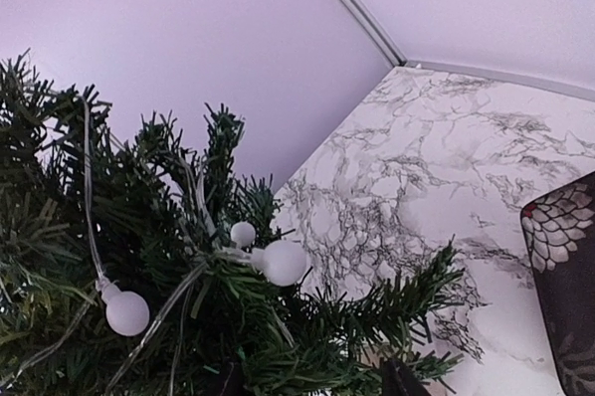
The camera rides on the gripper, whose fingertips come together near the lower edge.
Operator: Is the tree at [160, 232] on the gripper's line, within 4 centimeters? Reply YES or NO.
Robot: NO
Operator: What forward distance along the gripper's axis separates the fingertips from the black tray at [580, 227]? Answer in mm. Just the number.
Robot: 150
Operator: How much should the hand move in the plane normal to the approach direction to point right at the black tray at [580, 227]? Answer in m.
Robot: right: 0.249 and down: 0.040
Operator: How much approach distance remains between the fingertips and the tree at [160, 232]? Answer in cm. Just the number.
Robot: 4.0
